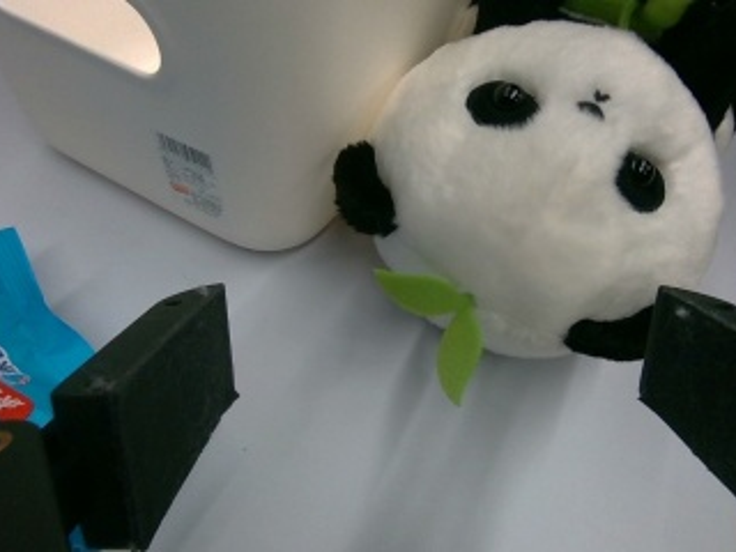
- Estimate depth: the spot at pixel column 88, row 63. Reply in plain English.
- The depth is 0.183 meters.
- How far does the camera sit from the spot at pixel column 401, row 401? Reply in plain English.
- Its depth is about 0.203 meters.
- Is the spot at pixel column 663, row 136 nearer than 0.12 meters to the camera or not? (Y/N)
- N.
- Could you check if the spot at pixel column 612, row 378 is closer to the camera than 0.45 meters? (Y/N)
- Y.
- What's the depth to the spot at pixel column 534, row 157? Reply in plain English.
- The depth is 0.153 meters.
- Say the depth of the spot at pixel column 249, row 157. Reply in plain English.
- Close to 0.180 meters.
